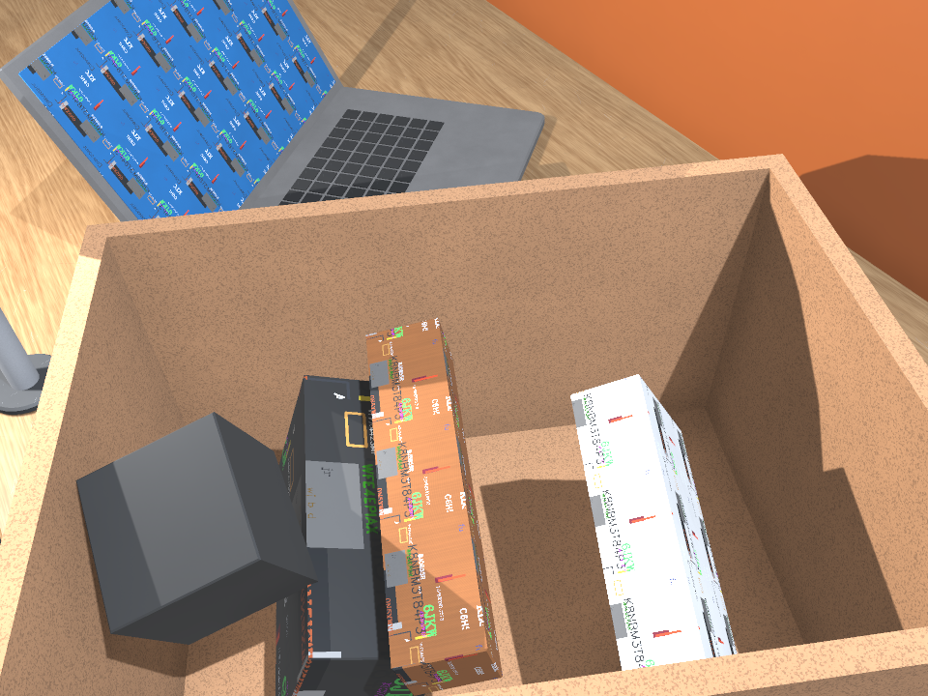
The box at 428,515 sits 41.5 cm from the camera.
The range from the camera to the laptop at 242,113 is 83.7 cm.
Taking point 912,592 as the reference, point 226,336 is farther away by 13.5 cm.
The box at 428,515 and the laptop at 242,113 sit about 55.8 cm from each other.
